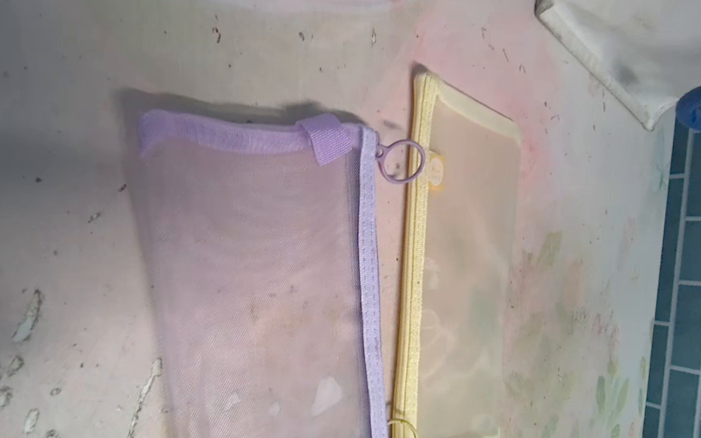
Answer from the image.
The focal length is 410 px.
the depth at the spot at x=481, y=228? No need to be exact.
Answer: ~30 centimeters
Looking at this photo, what's the depth of the spot at x=306, y=182? No need to be exact.
Answer: ~19 centimeters
Checking: how far is the spot at x=188, y=134 from my camera right now? No need to be exact.
Answer: ~16 centimeters
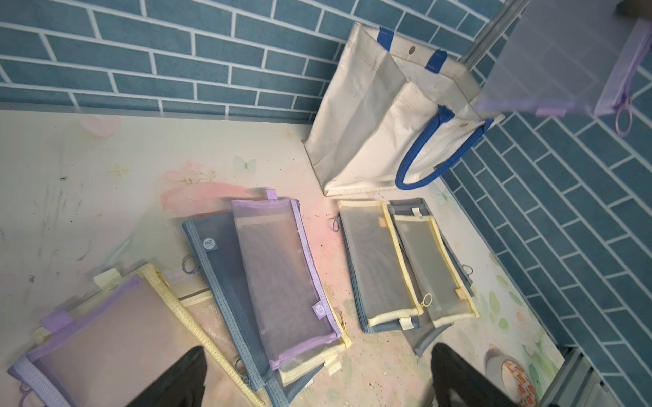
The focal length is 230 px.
the depth at the spot at x=127, y=215? No need to be exact.
Answer: ~33 centimeters
Looking at this photo, what's the depth of the spot at x=376, y=305? No need to be exact.
Answer: ~39 centimeters
Checking: how far is the spot at x=171, y=207 from my camera right now? No need to be exact.
Answer: ~35 centimeters
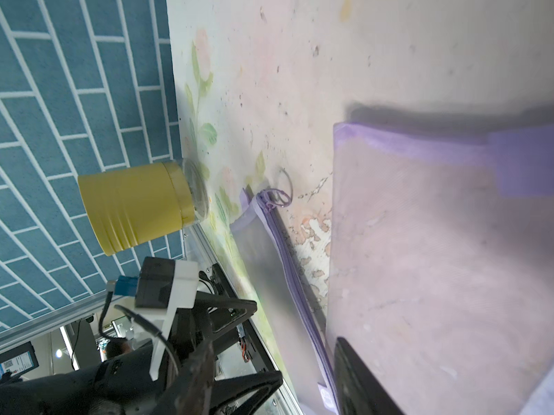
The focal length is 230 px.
the depth at the spot at x=480, y=303? No need to be exact.
Answer: ~11 centimeters
Looking at this photo, what's the depth of the spot at x=194, y=170? No need to be exact.
Answer: ~38 centimeters
Checking: how far is the spot at x=371, y=208 from my camera right now? No need to be exact.
Answer: ~14 centimeters
